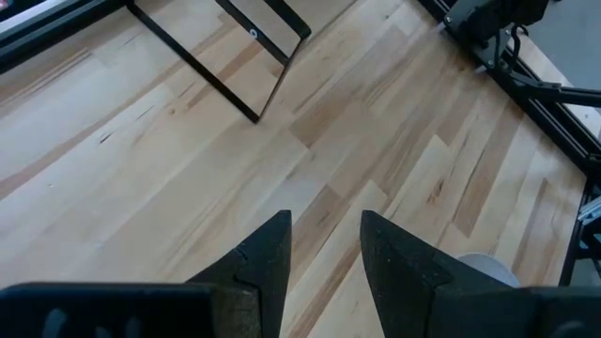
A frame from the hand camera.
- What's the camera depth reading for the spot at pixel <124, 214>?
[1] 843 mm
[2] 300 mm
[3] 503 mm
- [2]
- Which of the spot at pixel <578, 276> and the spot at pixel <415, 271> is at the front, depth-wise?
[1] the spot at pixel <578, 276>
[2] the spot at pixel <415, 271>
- [2]
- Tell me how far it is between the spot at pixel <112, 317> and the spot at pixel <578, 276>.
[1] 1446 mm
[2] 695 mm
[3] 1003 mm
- [2]
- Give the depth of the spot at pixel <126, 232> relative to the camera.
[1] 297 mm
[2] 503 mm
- [1]
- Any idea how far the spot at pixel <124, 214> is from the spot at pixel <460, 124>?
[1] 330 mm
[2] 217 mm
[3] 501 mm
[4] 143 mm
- [3]
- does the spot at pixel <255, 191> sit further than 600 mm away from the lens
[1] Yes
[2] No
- [2]
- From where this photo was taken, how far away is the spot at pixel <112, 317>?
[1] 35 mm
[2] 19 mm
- [1]
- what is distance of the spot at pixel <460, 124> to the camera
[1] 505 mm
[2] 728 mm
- [1]
